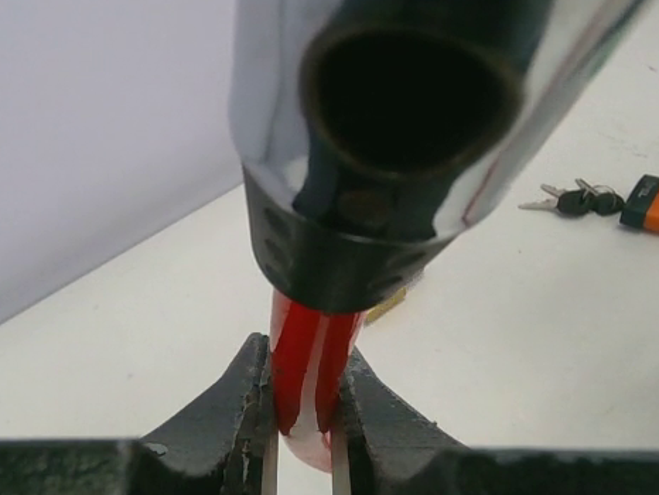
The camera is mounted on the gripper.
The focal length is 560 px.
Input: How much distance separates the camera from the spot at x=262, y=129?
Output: About 63 mm
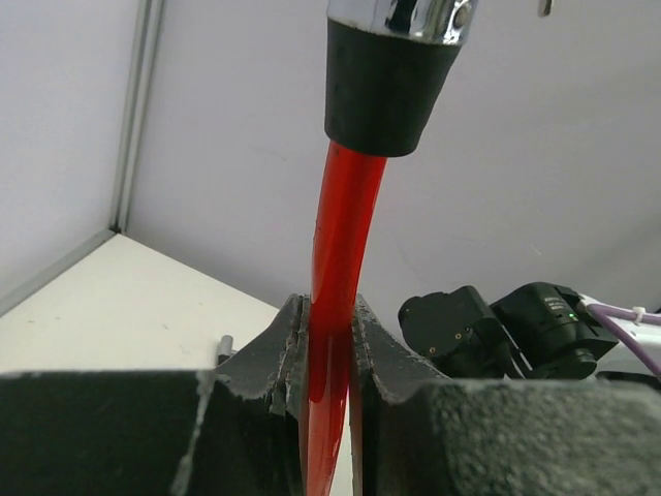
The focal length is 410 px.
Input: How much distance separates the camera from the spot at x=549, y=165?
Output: About 654 mm
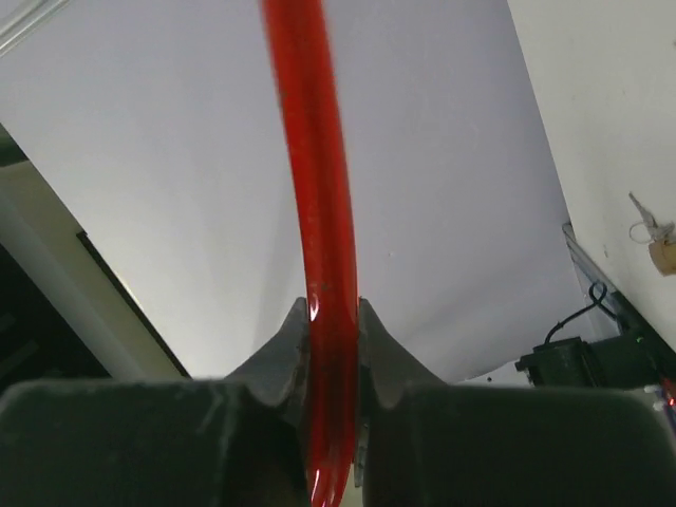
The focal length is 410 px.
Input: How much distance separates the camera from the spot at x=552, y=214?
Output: About 732 mm
